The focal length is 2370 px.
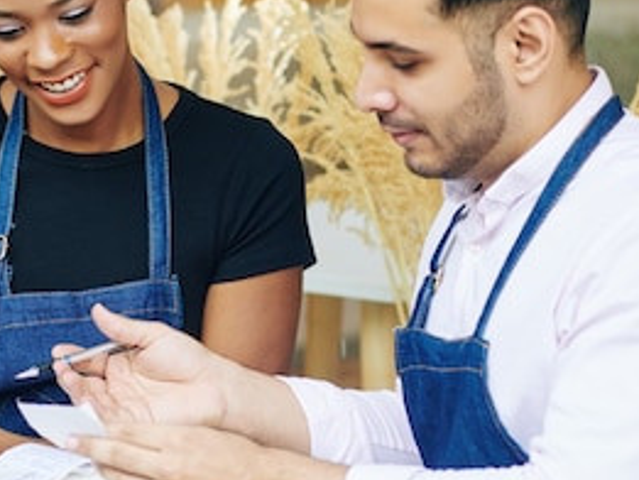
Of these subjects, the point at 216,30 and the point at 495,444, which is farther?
the point at 216,30

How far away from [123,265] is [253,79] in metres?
1.04

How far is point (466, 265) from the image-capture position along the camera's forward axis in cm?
240

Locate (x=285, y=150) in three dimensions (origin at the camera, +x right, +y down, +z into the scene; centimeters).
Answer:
(-4, -12, 310)

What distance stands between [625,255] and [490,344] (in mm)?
206

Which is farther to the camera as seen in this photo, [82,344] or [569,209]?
[82,344]

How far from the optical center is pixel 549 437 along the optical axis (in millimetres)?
2107

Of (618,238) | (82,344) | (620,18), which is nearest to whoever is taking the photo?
(618,238)

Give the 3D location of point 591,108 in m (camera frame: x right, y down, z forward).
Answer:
(0.26, -0.13, 2.32)

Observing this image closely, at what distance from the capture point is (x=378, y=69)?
2.32 meters

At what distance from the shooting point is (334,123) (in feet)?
12.2

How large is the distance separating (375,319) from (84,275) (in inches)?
39.3

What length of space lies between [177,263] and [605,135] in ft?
2.77

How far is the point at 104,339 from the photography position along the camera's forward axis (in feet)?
9.70

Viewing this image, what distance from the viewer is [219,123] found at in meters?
3.08

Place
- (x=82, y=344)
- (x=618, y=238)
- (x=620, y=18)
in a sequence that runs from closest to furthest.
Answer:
(x=618, y=238)
(x=82, y=344)
(x=620, y=18)

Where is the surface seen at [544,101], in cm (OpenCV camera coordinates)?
(22, -13, 231)

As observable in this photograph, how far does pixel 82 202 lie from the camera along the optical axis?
9.83 feet

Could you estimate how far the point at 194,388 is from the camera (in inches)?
93.3

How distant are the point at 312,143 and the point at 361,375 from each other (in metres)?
0.39

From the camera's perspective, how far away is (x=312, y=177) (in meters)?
3.90

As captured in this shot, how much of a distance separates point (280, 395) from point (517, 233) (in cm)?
32

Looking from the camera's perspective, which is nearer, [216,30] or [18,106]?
[18,106]
